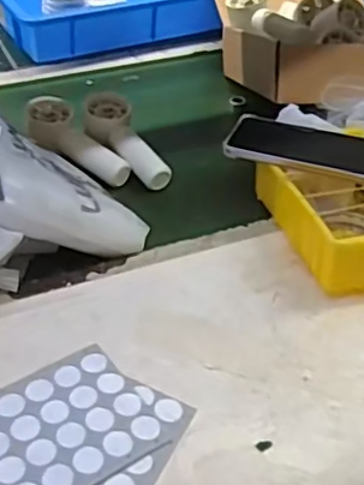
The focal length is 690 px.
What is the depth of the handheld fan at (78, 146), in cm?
81.2
